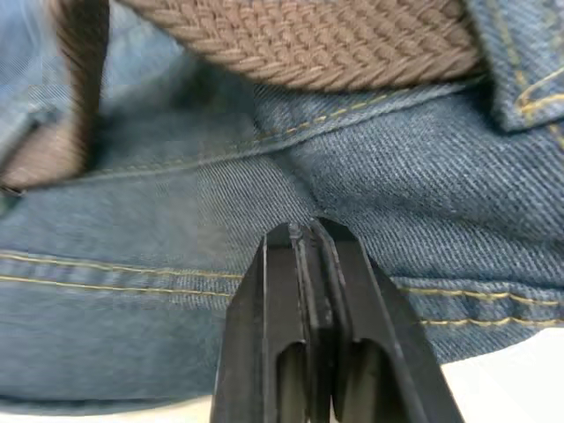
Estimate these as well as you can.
| belt position in the image | <308, 40> |
| real distance point <367, 137> to point <512, 285> (metres) | 0.047 |
| point <307, 165> depth (from camera) (metres) | 0.095 |
